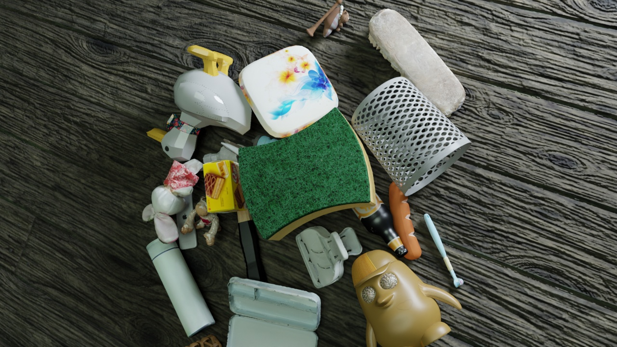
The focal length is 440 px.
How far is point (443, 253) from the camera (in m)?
0.88
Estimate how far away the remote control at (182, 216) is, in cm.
104.9
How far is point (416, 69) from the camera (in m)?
0.89
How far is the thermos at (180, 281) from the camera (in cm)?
100.3
